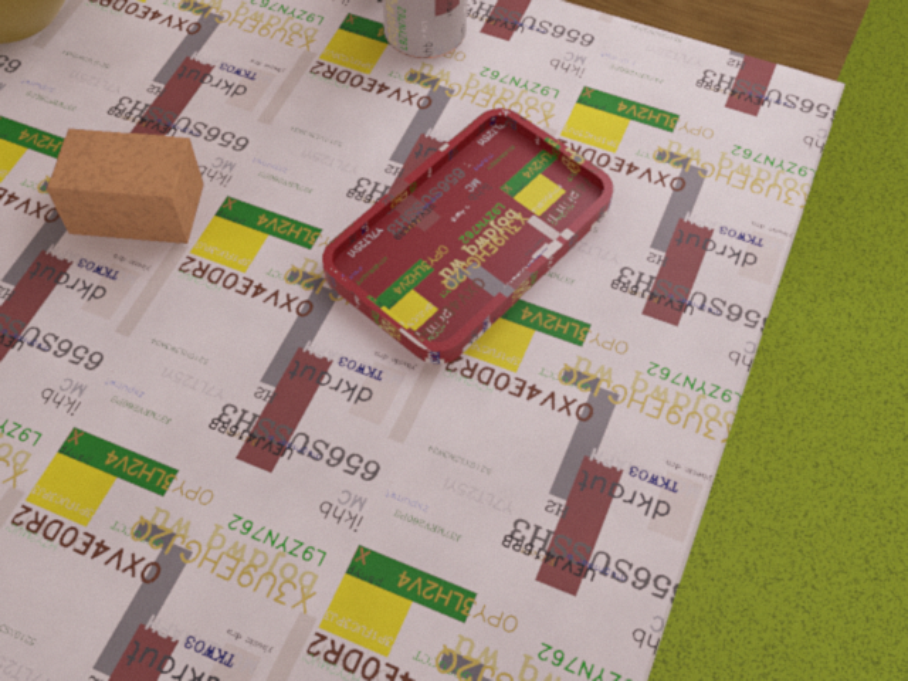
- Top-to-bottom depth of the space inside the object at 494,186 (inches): 0.3
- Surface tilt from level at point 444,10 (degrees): 90
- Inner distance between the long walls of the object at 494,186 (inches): 3.4
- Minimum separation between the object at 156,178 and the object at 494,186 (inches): 3.2
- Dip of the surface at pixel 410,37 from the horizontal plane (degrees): 90
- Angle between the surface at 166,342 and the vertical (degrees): 90
